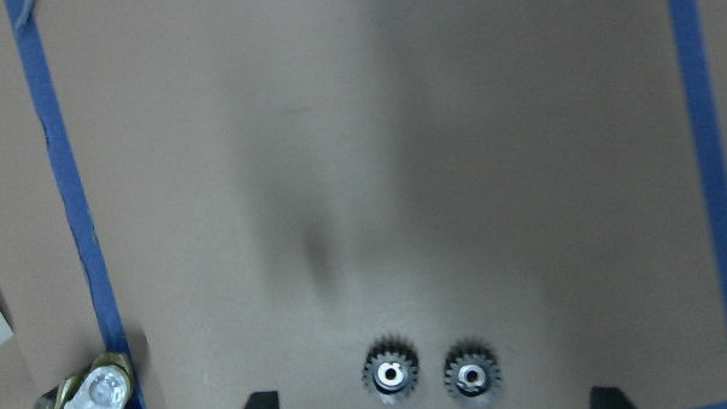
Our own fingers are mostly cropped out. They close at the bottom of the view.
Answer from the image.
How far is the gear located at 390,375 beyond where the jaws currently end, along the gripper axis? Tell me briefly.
6.1 cm along the approach axis.
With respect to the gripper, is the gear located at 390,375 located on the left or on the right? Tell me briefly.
The answer is left.
